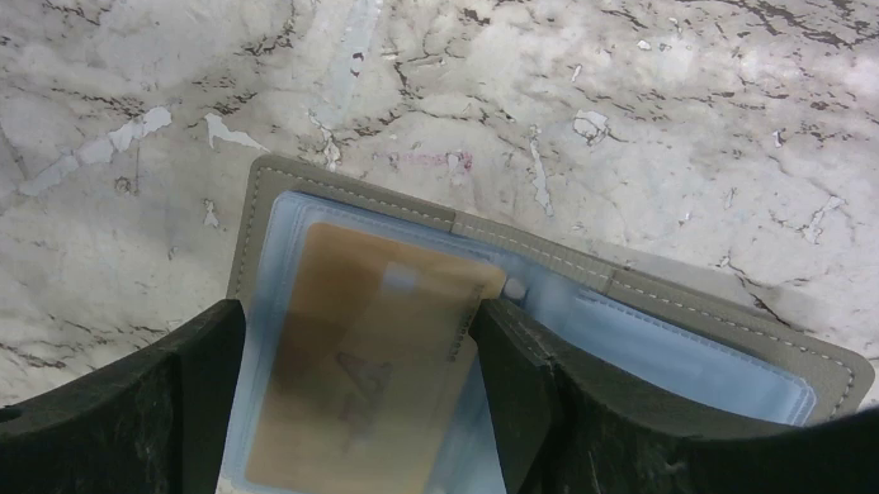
Find the left/right offset of the gold card relative to the tips of the gripper. (in m)
Roughly 0.004 meters to the right.

